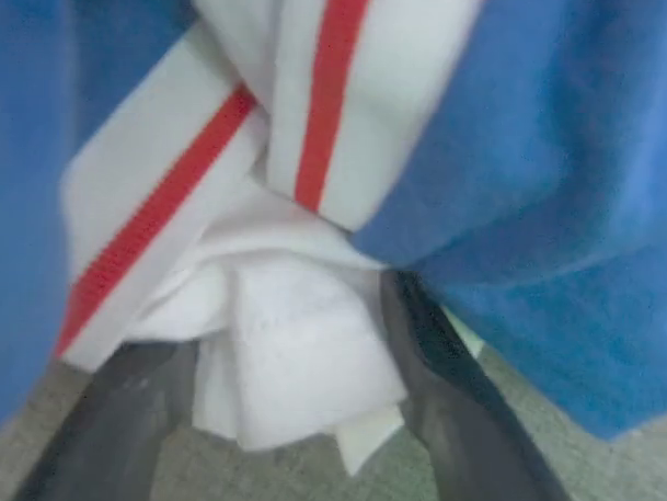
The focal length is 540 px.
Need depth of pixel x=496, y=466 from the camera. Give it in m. 0.069
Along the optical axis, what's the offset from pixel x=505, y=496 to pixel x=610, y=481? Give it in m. 0.026
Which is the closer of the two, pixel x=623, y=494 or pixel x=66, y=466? pixel x=66, y=466
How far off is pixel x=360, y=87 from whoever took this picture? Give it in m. 0.062
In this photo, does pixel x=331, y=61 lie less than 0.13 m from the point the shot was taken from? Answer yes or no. Yes
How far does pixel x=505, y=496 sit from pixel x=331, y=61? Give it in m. 0.054
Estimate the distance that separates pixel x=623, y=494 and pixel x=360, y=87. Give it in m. 0.078
